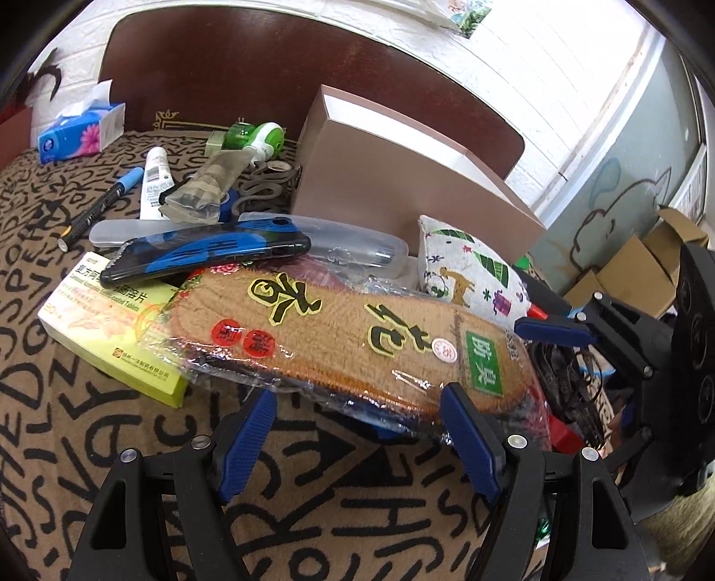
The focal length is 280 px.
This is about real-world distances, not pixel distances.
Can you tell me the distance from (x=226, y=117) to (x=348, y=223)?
319 mm

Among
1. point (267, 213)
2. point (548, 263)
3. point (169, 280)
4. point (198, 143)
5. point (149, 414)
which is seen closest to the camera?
point (149, 414)

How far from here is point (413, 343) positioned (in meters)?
0.14

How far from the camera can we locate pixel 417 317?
14.8 cm

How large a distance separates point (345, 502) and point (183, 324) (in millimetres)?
123

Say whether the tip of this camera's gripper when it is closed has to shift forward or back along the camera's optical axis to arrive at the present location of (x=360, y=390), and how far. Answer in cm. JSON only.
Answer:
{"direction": "back", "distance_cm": 1.9}

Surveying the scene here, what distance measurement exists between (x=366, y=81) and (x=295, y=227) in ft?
1.13

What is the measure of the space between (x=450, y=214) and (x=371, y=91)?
0.924ft

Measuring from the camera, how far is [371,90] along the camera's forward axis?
33.4cm

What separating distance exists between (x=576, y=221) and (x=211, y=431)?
101.8 cm

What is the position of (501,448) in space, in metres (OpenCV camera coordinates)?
(0.043, 0.041, 0.068)

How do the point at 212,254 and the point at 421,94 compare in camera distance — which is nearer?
the point at 212,254

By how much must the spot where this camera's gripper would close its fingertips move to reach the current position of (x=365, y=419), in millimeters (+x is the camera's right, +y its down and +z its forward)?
(3, 10, -19)

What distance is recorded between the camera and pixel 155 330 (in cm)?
11.0

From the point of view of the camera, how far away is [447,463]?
0.530 ft

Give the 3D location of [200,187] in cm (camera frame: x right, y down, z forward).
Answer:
(-13.4, -10.8, 18.7)

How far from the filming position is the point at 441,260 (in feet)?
0.62

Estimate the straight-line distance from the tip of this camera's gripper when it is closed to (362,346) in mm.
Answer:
21

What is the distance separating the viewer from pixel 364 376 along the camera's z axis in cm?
11.6

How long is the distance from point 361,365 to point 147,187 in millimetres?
268

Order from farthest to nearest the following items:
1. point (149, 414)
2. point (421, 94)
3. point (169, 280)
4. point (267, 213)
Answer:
point (421, 94)
point (267, 213)
point (169, 280)
point (149, 414)

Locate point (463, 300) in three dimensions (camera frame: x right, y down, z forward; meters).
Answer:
(0.073, -0.010, 0.182)

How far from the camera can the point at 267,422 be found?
99 mm

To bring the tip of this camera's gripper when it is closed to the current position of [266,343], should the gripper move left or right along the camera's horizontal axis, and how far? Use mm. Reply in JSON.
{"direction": "left", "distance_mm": 40}

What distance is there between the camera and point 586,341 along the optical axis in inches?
5.00

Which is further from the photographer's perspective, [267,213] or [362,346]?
[267,213]

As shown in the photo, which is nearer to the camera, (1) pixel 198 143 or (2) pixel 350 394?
(2) pixel 350 394
